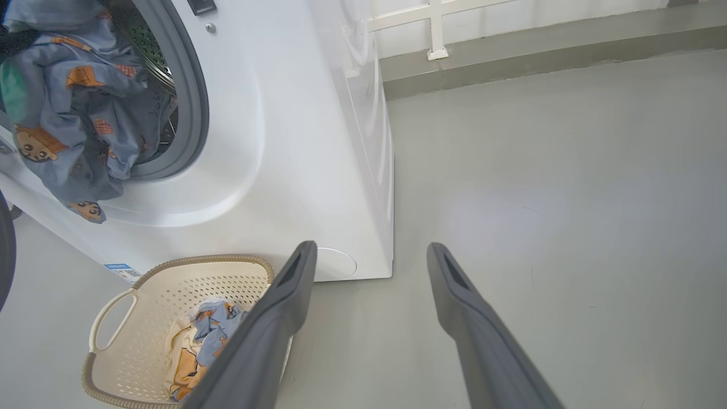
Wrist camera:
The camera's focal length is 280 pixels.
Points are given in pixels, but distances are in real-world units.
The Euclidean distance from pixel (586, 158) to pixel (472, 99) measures 40.7 cm.
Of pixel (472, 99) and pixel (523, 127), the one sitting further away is pixel (472, 99).
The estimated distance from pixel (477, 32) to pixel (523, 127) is 56.1 cm.
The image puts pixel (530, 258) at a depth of 48.8 cm.
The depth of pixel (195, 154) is 35.0 cm.
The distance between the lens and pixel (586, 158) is 61.6 cm.
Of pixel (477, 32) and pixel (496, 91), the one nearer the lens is pixel (496, 91).
